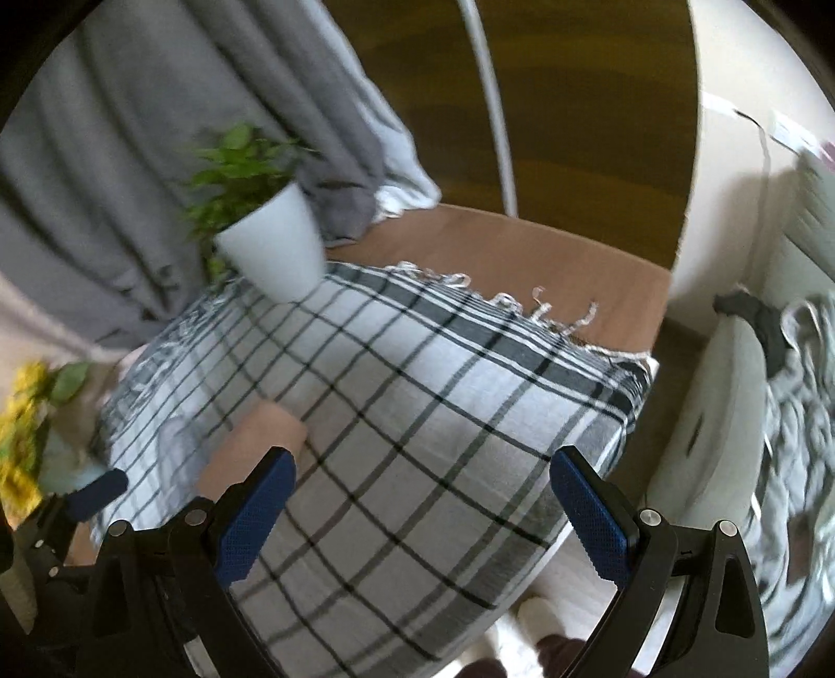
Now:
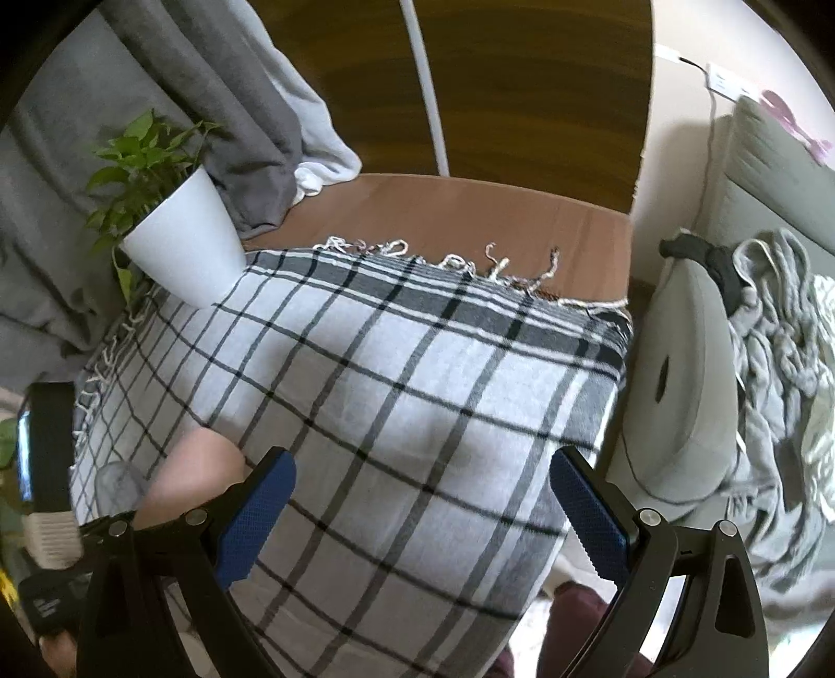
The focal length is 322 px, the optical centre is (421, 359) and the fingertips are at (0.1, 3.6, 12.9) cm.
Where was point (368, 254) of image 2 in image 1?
[433, 283]
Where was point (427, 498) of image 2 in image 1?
[441, 491]
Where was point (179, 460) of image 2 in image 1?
[240, 427]
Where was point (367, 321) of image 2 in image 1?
[423, 341]
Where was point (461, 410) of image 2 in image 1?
[484, 425]
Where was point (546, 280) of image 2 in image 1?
[580, 327]
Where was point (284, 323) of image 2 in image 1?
[353, 330]
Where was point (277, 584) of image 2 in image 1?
[302, 539]
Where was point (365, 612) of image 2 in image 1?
[368, 574]
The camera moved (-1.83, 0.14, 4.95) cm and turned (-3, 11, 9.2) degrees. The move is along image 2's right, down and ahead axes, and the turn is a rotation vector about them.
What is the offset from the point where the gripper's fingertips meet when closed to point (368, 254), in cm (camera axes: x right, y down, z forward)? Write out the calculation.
In image 1: (433, 283)
Lens distortion: too large to triangulate
Estimated depth ≈ 31.3 cm
Right of the camera ≈ -5.5 cm
Down from the camera ≈ -10.7 cm
From the fingertips = (right, down, depth) - fingertips = (-5.5, -10.7, 31.3) - (0.1, 3.6, 12.9) = (-5.6, -14.3, 18.4) cm
Between the fingers? no
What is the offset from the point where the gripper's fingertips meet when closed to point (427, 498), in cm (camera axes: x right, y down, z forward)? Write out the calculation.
In image 1: (441, 491)
Lens distortion: too large to triangulate
Estimated depth ≈ 19.0 cm
Right of the camera ≈ 0.4 cm
Down from the camera ≈ 8.8 cm
From the fingertips = (right, down, depth) - fingertips = (0.4, 8.8, 19.0) - (0.1, 3.6, 12.9) = (0.3, 5.2, 6.1) cm
Between the fingers? no
